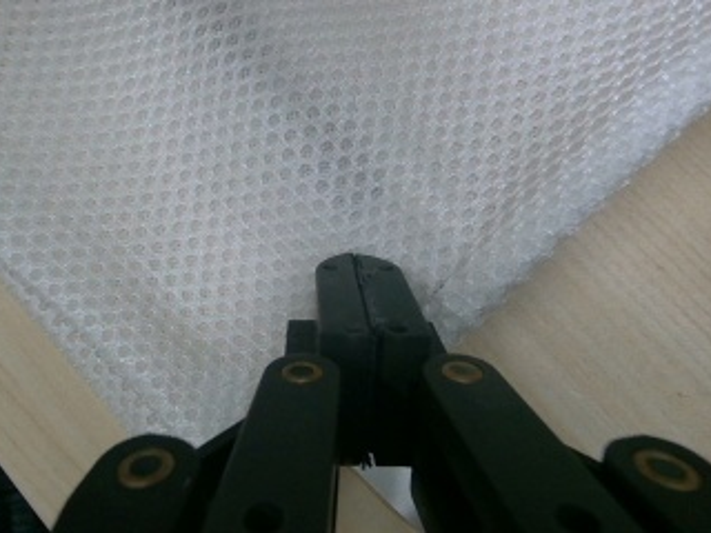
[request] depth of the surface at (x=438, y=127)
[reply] about 10.0 cm
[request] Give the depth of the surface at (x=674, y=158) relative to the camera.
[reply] about 11.4 cm
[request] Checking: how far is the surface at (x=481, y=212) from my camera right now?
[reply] about 9.9 cm
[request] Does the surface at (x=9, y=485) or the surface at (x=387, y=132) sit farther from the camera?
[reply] the surface at (x=9, y=485)
